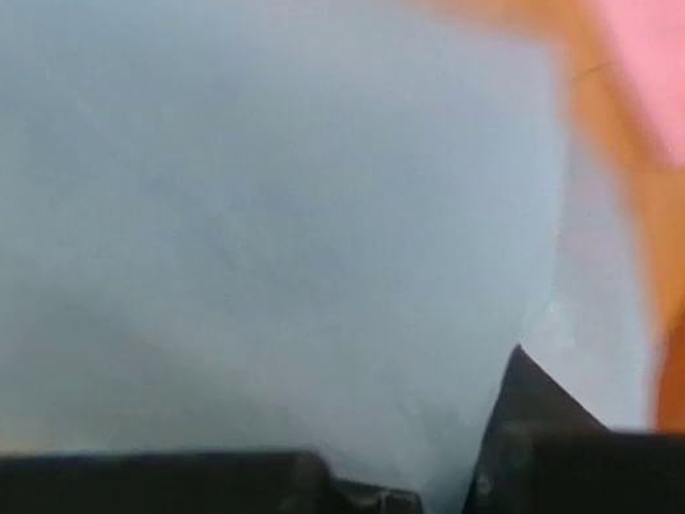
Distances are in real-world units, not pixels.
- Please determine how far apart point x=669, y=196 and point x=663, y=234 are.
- About 2.0 cm.
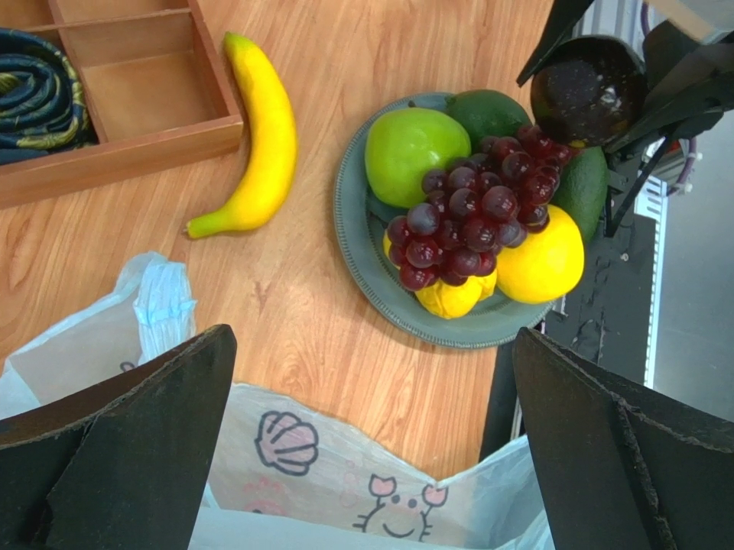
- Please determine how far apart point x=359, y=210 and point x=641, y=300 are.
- About 29.4 cm.
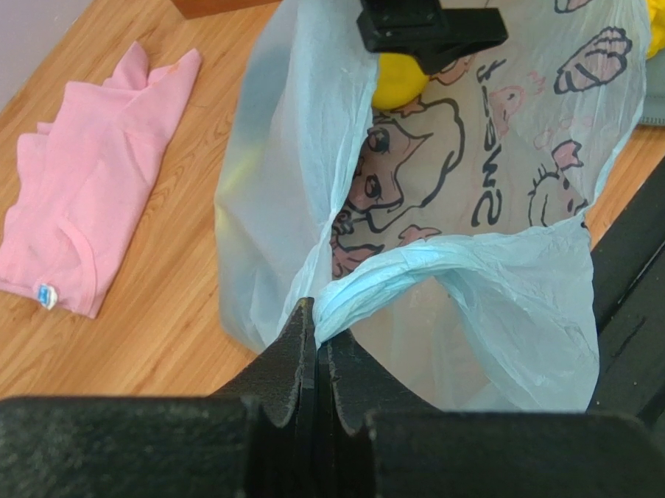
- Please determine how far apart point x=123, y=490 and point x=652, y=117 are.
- About 45.5 cm.
